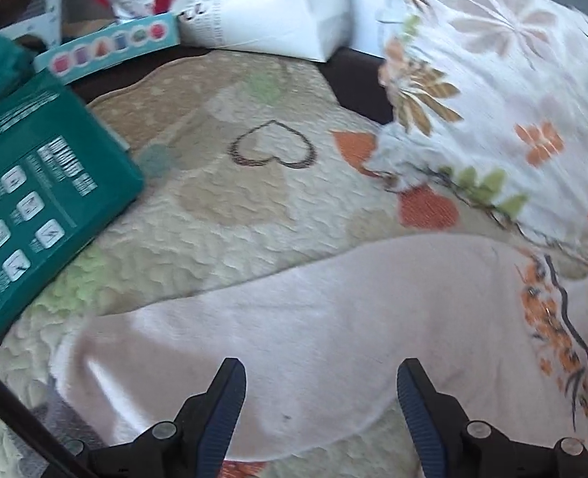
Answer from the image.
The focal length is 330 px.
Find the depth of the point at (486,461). 5.2 centimeters
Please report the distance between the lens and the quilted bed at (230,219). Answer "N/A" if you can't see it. 28.8 centimeters
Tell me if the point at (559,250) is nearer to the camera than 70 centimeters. Yes
